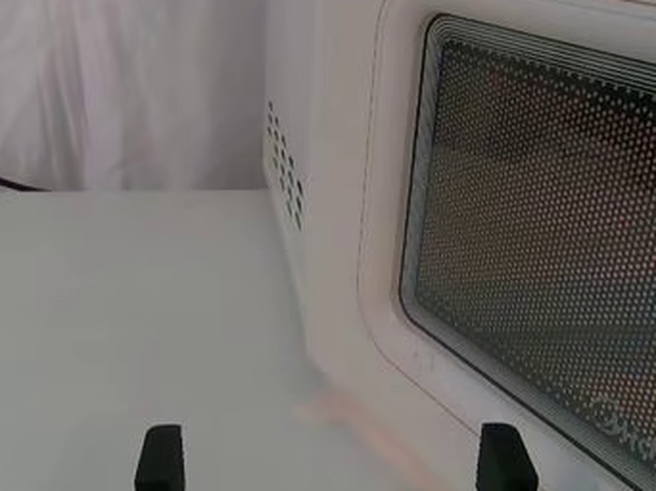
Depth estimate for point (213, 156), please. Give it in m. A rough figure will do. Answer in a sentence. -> The z-distance from the camera to point (213, 156) is 0.69 metres.
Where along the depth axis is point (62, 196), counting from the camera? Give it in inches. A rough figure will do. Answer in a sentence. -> Point (62, 196) lies at roughly 24 inches from the camera.
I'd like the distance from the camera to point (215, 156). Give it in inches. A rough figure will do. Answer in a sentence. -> From the viewpoint of this photo, point (215, 156) is 27 inches away.
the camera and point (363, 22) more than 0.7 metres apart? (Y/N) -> N
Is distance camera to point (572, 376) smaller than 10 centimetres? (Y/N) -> N
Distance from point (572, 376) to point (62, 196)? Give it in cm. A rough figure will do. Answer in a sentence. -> A straight line from point (62, 196) to point (572, 376) would be 46 centimetres long.
